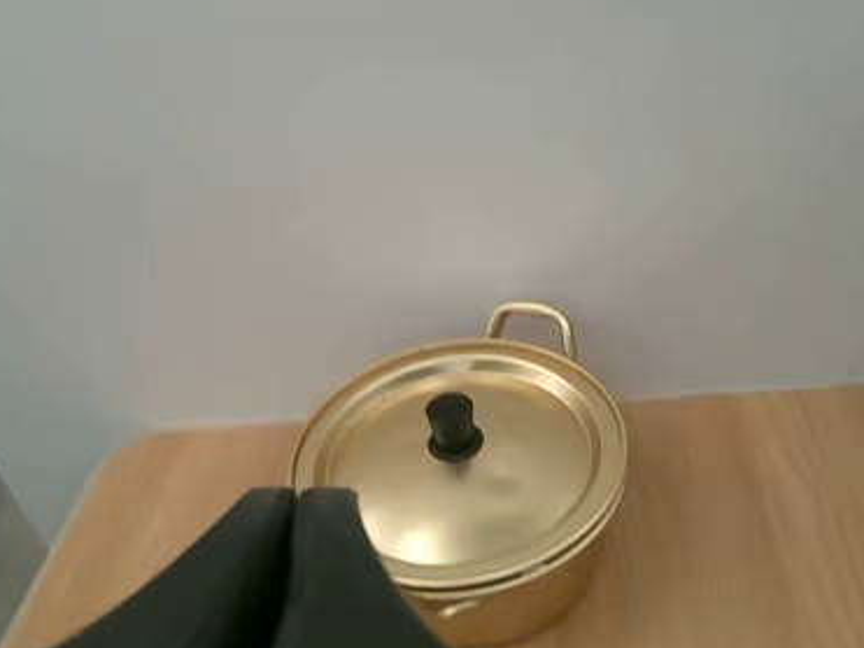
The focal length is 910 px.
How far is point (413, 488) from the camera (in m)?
0.438
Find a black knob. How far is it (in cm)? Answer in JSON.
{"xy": [452, 425], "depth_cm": 43.8}
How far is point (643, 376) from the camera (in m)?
0.557
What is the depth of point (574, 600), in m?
0.445
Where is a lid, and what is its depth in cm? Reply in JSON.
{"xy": [504, 481], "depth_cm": 42.9}
